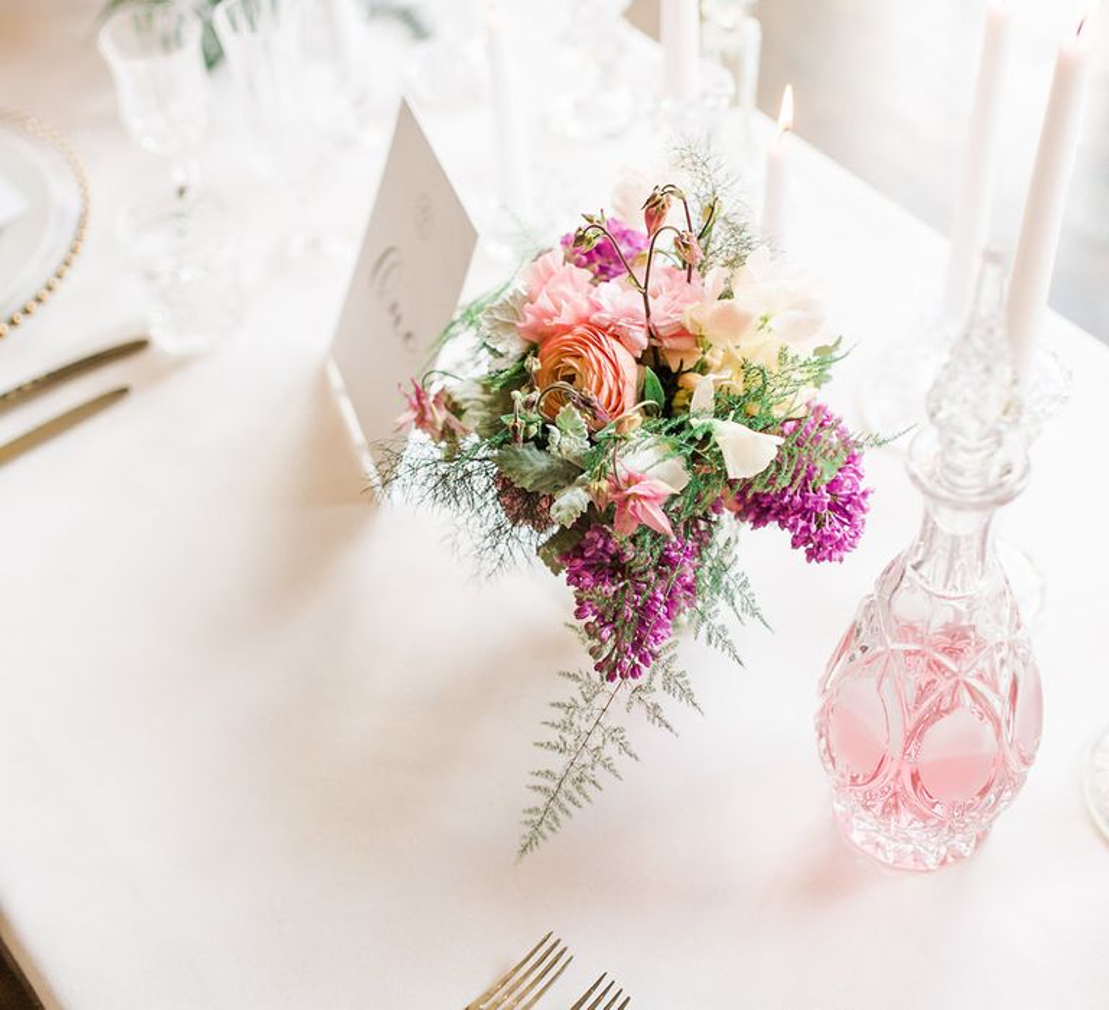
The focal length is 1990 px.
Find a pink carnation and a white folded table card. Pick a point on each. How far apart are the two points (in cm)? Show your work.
Pink carnation: pixel (663, 308), depth ≈ 88.3 cm
White folded table card: pixel (400, 286), depth ≈ 105.5 cm
Offset in the image plane ≈ 13.3 cm
Depth offset = 105.5 - 88.3 = 17.2 cm
Straight-line distance = √(offset in the image plane² + depth offset²) = √(13.3² + 17.2²) = 21.7 cm
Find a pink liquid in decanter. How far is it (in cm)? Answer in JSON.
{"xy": [924, 733], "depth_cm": 83.8}
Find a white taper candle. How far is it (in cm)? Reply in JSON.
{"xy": [1046, 201], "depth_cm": 84.6}
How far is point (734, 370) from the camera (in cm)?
88.0
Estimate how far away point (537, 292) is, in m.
0.899
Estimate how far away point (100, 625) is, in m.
1.053
